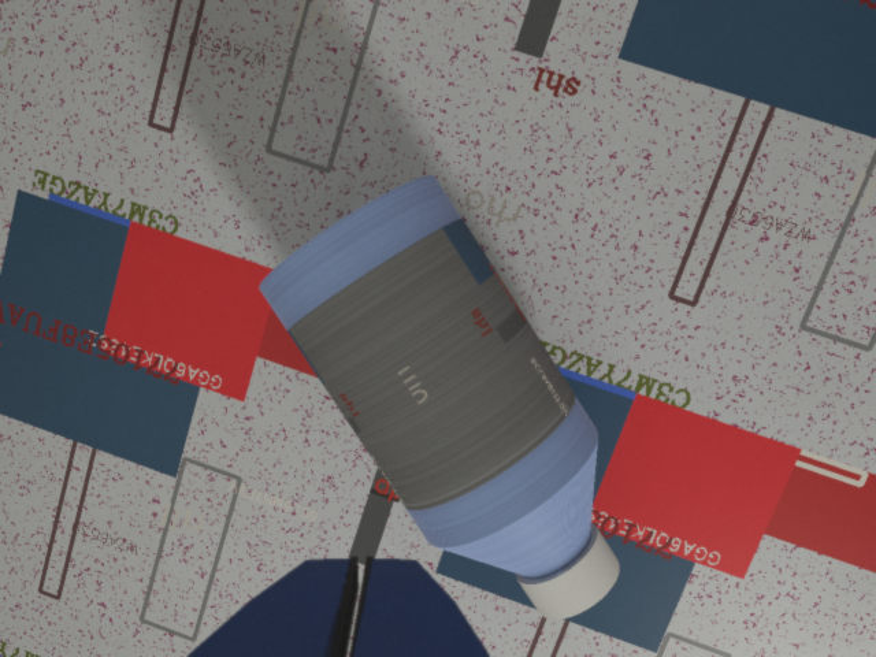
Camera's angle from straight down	10°
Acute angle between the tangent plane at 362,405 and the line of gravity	55°
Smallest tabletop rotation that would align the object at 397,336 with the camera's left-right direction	57°
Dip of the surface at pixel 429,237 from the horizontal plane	46°
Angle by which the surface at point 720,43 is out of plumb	90°
